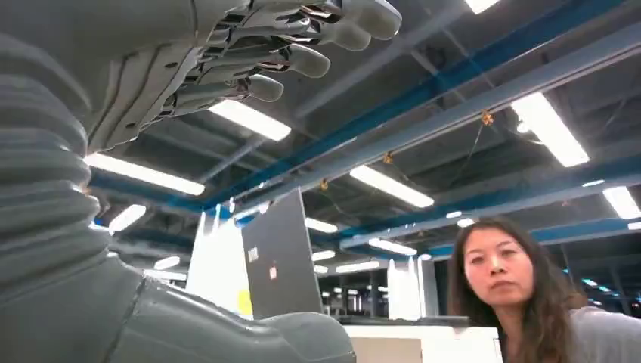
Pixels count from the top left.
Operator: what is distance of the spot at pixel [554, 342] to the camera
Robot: Maybe 60.2 cm.
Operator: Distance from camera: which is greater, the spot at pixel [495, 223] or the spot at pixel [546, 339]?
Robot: I'd go with the spot at pixel [495, 223].
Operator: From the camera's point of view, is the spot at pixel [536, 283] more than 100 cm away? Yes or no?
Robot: No.
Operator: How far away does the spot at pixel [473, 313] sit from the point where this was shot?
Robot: Maybe 73.8 cm.
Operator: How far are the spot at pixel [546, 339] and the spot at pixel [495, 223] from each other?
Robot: About 24.4 cm.
